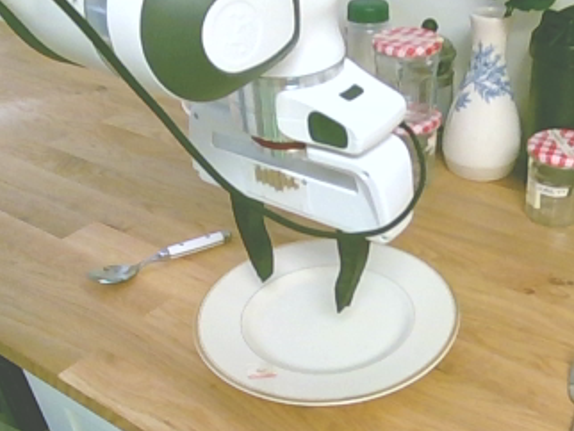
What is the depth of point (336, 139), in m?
0.472
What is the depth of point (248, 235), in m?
0.617
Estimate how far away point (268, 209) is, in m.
0.610
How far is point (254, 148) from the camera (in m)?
0.543
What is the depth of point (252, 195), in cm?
57.3
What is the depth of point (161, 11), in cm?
35.3
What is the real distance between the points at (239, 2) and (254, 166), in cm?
18.9
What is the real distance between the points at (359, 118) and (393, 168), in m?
0.043
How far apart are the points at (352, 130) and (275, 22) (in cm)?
8.9
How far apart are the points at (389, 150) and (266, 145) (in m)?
0.091
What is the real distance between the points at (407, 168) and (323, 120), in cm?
7.2
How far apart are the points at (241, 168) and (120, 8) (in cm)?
20.4
